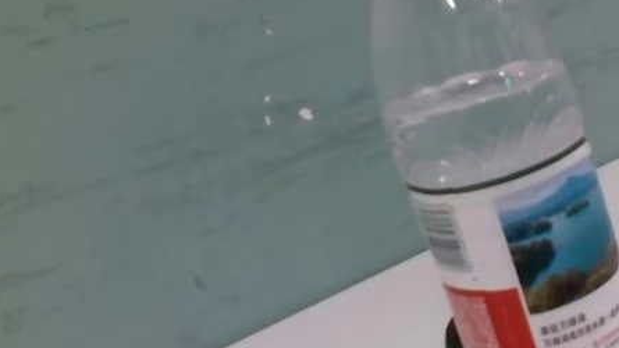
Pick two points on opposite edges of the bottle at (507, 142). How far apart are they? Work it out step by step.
True span ≈ 6.0 cm
Opposite edges: (400, 173), (580, 122)
Apparent span = √((580 − 400)² + (173 − 122)²) = 187 px
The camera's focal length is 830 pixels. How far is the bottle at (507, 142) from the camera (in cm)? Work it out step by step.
Depth = focal length × true span / apparent span = 830 × 6.0 / 187 = 26.6 cm
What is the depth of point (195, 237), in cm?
53.4
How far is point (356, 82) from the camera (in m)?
0.564
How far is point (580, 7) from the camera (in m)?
0.629
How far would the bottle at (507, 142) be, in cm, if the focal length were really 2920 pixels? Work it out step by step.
Depth = focal length × true span / apparent span = 2920 × 6.0 / 187 = 93.7 cm
